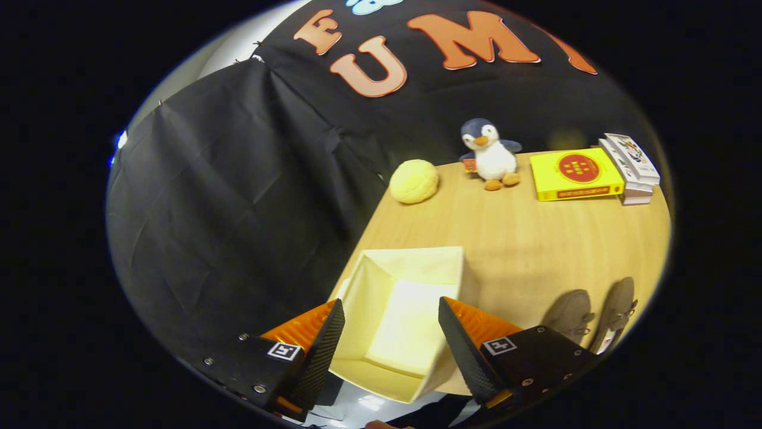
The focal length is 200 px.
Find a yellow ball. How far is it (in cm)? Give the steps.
Location: (414, 180)
Opposite edges: (389, 182), (439, 182)
Size in pixels = 439 − 389 = 50 px
Real size ≈ 16.5 cm
Depth = focal length × real size ÷ size in pixels = 200 × 16.5 ÷ 50 = 66.0 cm
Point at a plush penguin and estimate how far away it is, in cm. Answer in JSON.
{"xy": [491, 154], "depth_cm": 47.2}
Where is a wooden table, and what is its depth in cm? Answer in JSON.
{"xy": [536, 238], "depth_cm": 35.4}
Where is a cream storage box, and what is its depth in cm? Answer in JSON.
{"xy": [411, 280], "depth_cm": 43.4}
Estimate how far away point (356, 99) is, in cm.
74.8
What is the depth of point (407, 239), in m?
0.583
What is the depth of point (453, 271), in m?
0.338
